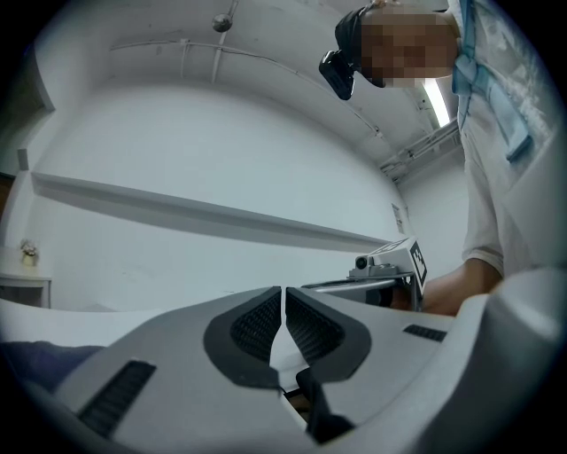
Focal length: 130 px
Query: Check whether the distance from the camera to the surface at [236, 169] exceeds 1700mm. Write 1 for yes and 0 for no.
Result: 0
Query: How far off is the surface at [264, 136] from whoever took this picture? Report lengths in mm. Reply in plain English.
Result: Measured from the camera, the surface at [264, 136] is 1093mm away.
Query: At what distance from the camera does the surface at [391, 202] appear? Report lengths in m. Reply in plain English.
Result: Seen from the camera, the surface at [391, 202] lies at a depth of 2.069m.
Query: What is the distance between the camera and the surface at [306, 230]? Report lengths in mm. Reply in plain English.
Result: In camera coordinates, the surface at [306, 230] has a depth of 1162mm.
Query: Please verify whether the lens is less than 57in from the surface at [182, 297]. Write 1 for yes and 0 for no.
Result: 1
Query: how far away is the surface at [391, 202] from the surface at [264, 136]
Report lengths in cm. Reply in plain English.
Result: As the crow flies, the surface at [264, 136] to the surface at [391, 202] is 241.6cm.
